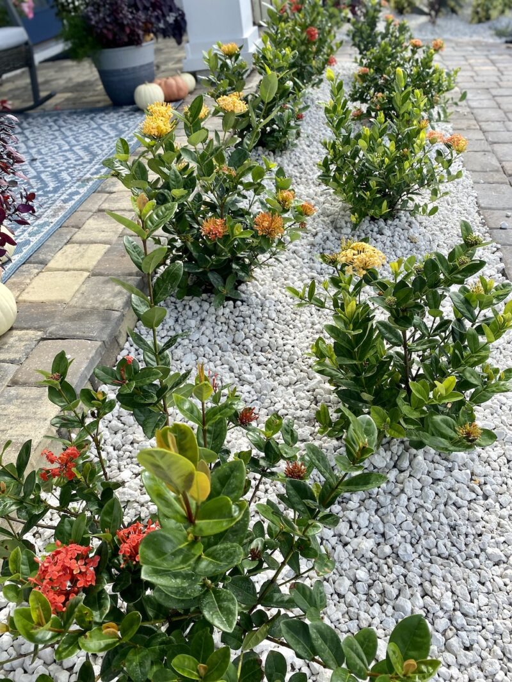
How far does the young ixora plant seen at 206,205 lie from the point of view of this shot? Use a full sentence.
The young ixora plant seen at 206,205 has a depth from the camera of 194.4 centimetres.
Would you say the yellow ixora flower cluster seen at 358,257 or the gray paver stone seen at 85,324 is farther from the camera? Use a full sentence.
As for the yellow ixora flower cluster seen at 358,257 and the gray paver stone seen at 85,324, the farther away is the gray paver stone.
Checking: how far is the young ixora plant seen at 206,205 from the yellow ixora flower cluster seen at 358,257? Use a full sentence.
The vector from the young ixora plant seen at 206,205 to the yellow ixora flower cluster seen at 358,257 has a length of 53.4 centimetres.
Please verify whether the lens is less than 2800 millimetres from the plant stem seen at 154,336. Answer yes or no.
Yes
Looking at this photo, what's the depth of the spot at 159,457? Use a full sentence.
From the lens, the spot at 159,457 is about 95.9 centimetres away.
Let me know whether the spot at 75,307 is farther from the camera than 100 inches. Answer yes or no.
No
